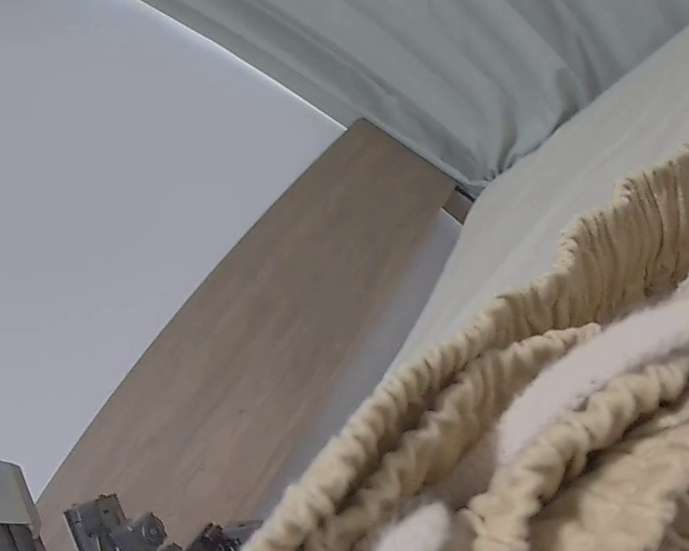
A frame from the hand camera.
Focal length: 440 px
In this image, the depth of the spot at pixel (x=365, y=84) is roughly 138.1 cm.
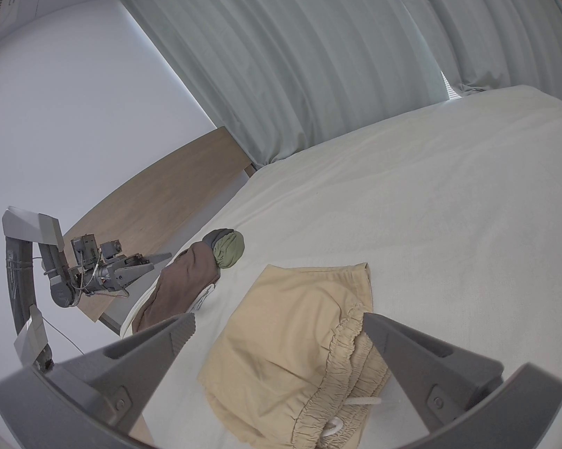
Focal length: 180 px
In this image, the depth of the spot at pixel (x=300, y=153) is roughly 120.9 cm.
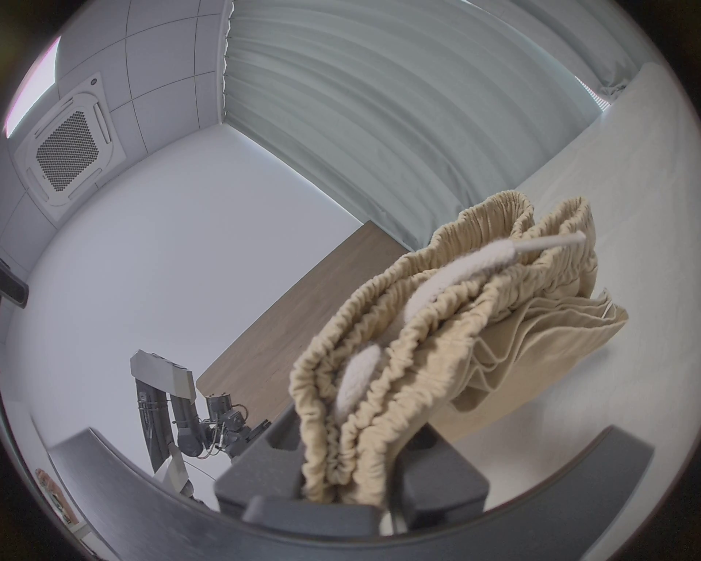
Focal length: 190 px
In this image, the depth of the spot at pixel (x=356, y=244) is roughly 127.6 cm.
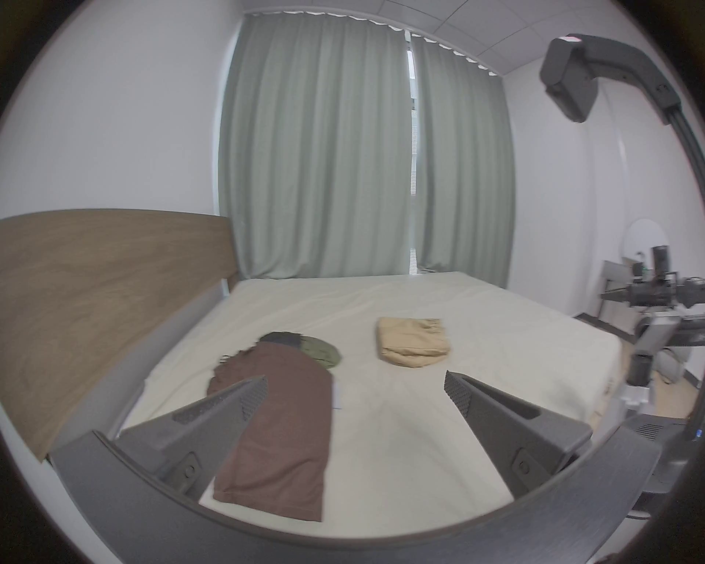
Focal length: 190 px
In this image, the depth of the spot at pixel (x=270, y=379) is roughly 36.5 cm.
